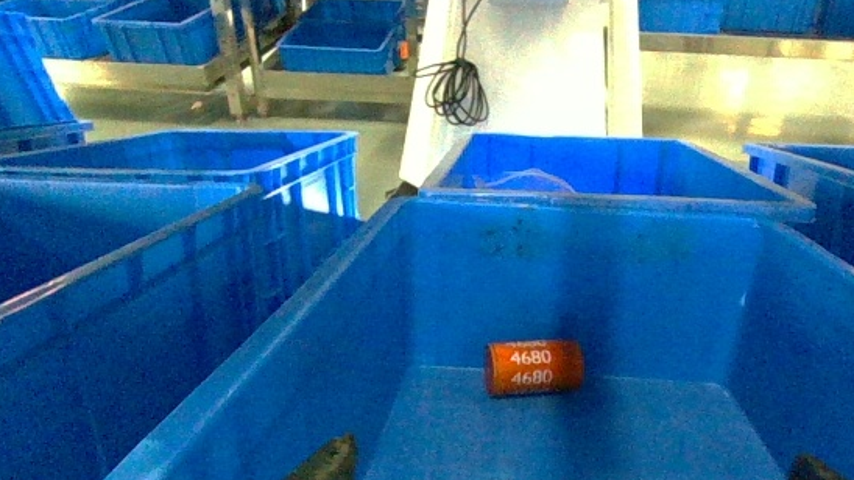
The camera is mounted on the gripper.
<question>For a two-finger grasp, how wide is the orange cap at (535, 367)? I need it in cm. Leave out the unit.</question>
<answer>4.3</answer>
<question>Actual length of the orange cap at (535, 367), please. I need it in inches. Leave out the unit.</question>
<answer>3.3</answer>
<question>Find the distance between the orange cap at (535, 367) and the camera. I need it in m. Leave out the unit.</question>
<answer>0.527</answer>
